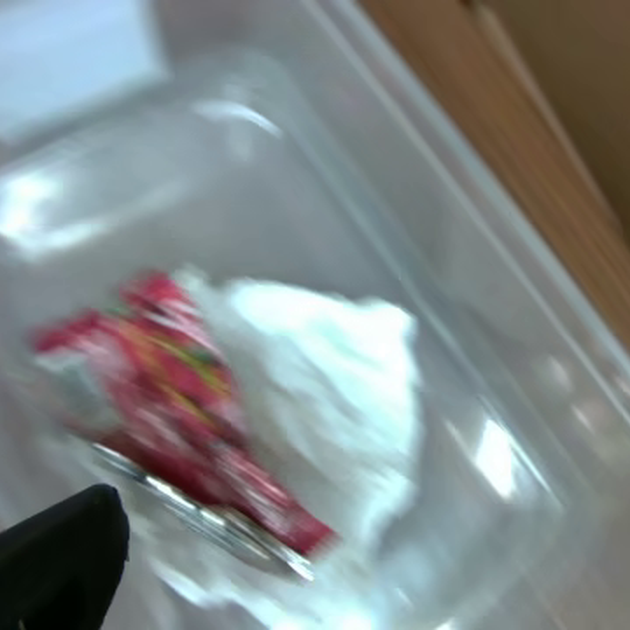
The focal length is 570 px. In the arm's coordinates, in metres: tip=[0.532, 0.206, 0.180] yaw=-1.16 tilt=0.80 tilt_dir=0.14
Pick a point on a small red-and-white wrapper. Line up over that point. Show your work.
Small red-and-white wrapper: pixel (174, 420)
Where the gripper would land: (306, 506)
Error right in the image ≈ -0.052 m
Error up in the image ≈ 0.030 m
Image right, in the arm's axes = (cos(yaw), sin(yaw)) = (cos(-1.16), sin(-1.16)) = (0.399, -0.917)
Image up, in the arm's axes = (-sin(yaw), cos(yaw)) = (0.917, 0.399)
Move = error right × image right + error up × image up = -0.052 × (0.399, -0.917) + 0.030 × (0.917, 0.399) = (0.007, 0.060) m
Goal = tip + move = (0.532, 0.206) + (0.007, 0.060) = (0.539, 0.266) m
Length of the move = √(0.007² + 0.060²) = 0.060 m
Lined up to begin with (within 0.02 m)? 0.060 ≥ 0.02, so no
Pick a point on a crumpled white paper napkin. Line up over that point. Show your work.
Crumpled white paper napkin: pixel (338, 375)
Where the gripper would land: (306, 506)
Error right in the image ≈ 0.013 m
Error up in the image ≈ 0.055 m
Image right, in the arm's axes = (cos(yaw), sin(yaw)) = (cos(-1.16), sin(-1.16)) = (0.399, -0.917)
Image up, in the arm's axes = (-sin(yaw), cos(yaw)) = (0.917, 0.399)
Move = error right × image right + error up × image up = 0.013 × (0.399, -0.917) + 0.055 × (0.917, 0.399) = (0.056, 0.010) m
Goal = tip + move = (0.532, 0.206) + (0.056, 0.010) = (0.588, 0.216) m
Length of the move = √(0.056² + 0.010²) = 0.057 m
Lined up to begin with (within 0.02 m)? 0.057 ≥ 0.02, so no
